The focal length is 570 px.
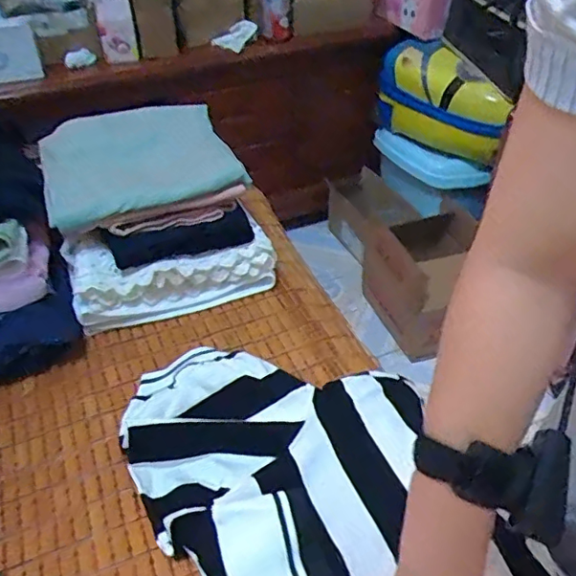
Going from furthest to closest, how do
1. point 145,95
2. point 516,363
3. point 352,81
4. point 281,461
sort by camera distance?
point 352,81, point 145,95, point 281,461, point 516,363

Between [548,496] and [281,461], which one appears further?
[281,461]

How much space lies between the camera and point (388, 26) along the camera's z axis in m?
1.53

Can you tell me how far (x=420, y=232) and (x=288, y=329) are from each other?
70.4 centimetres

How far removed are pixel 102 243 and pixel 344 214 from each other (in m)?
1.23

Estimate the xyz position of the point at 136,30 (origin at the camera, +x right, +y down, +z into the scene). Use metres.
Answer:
(-0.344, -0.584, 1.289)

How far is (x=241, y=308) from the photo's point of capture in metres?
0.71

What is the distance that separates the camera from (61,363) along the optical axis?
64.2 cm

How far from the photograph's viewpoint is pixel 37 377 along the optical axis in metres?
0.63

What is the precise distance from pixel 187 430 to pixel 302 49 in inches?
43.37

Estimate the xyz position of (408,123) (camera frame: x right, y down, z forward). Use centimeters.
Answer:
(29.7, -40.6, 140.8)

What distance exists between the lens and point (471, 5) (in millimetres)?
1241

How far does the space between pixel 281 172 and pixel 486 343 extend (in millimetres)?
1294

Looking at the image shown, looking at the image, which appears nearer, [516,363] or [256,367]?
[516,363]

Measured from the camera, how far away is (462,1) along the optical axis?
127.1 centimetres

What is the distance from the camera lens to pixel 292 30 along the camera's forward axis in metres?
1.38

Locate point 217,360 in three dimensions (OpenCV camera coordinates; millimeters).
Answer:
(-74, 76, 597)

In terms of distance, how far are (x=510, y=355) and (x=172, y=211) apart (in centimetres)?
44.2

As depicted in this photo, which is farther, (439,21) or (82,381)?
(439,21)

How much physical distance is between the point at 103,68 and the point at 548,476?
46.19 inches

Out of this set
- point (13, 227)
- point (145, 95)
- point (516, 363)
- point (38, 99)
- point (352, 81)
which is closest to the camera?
point (516, 363)

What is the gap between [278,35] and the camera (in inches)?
53.33

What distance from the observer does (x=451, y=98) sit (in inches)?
52.49
